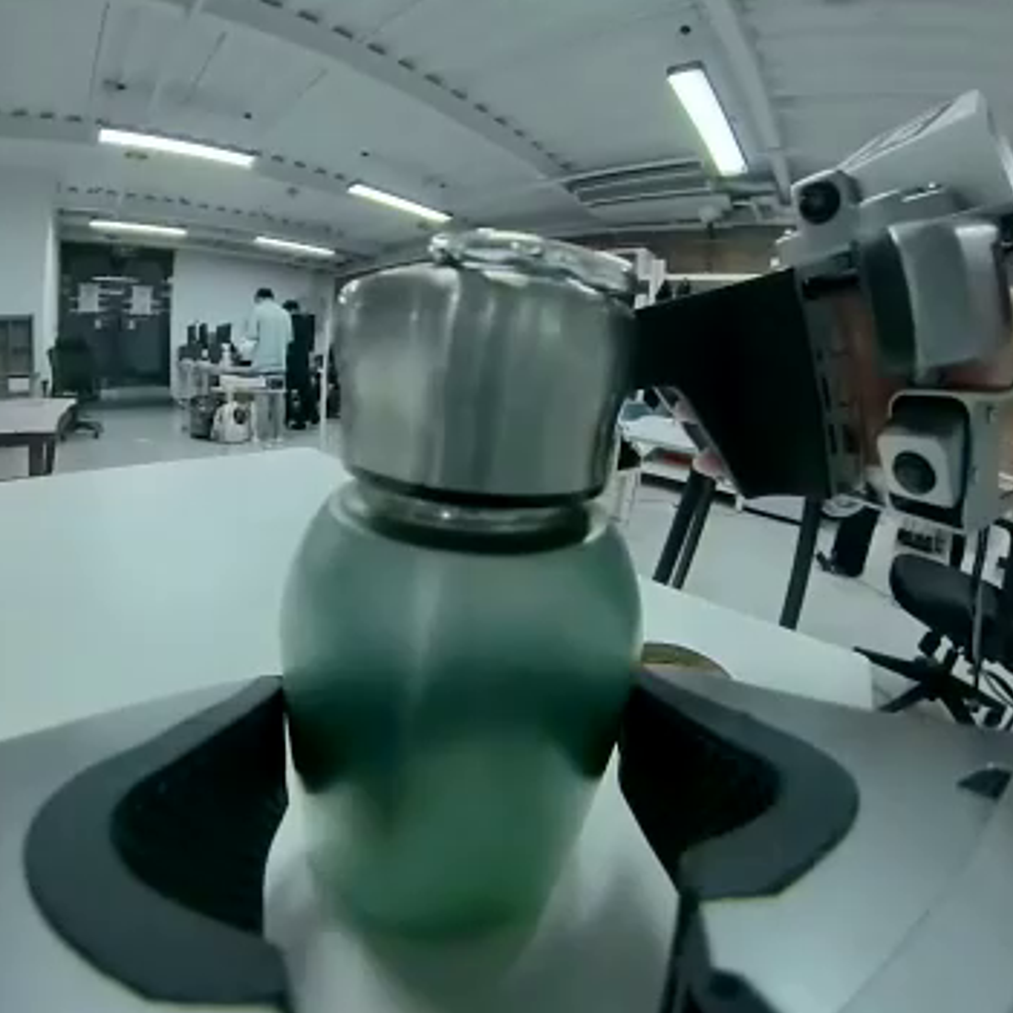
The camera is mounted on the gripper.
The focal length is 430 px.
width check, the lid seen at (486, 359) vs 2.9 centimetres: is it wider
Return a boolean.
Answer: true
